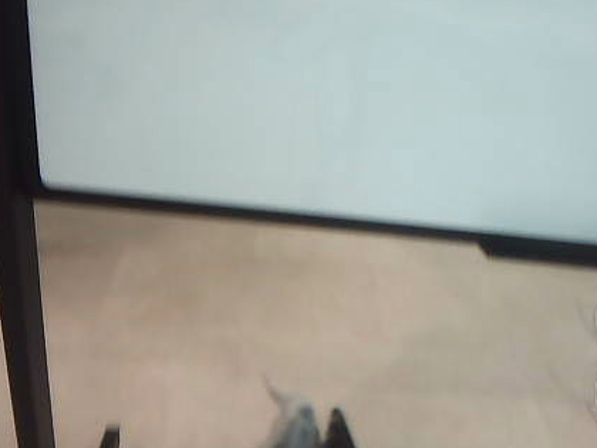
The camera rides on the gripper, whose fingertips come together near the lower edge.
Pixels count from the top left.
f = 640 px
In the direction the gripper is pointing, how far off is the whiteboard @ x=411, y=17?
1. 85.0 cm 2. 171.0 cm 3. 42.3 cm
3
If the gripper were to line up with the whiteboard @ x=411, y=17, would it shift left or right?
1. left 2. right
2
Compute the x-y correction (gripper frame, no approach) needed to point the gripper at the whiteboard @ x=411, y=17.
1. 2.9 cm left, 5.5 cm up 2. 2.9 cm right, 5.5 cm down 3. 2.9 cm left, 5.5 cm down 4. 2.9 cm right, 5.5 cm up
2
